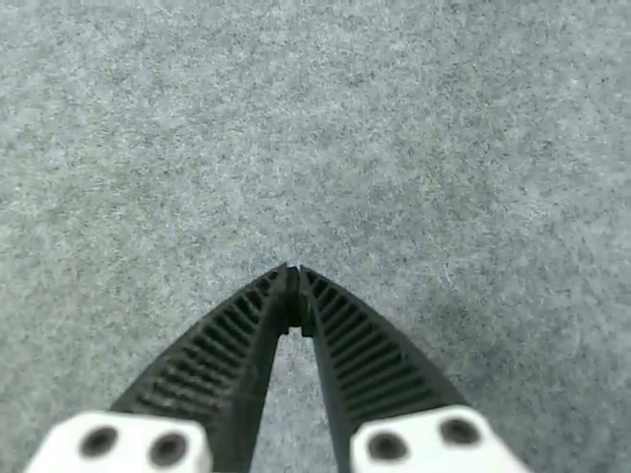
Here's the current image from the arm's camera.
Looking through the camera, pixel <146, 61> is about 8 in away.
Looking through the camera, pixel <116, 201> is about 8 in away.
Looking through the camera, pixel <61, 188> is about 8 in away.
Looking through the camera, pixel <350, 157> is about 8 in away.
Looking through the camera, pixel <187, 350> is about 4 in away.
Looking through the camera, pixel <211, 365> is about 4 in away.
